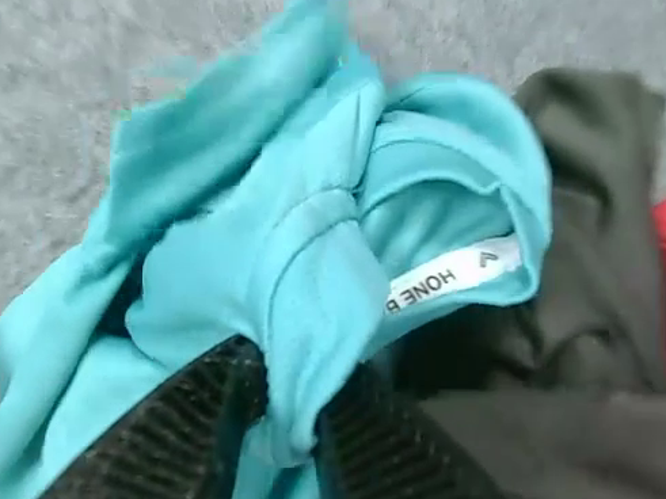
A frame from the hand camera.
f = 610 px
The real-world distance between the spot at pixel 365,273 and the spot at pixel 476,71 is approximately 0.16 m.
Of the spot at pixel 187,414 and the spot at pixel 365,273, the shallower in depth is the spot at pixel 187,414.
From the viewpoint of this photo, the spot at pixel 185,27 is 0.25 m away.
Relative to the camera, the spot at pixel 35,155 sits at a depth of 0.24 m.
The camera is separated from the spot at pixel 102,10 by 0.25 m.
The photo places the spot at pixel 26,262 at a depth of 0.24 m.
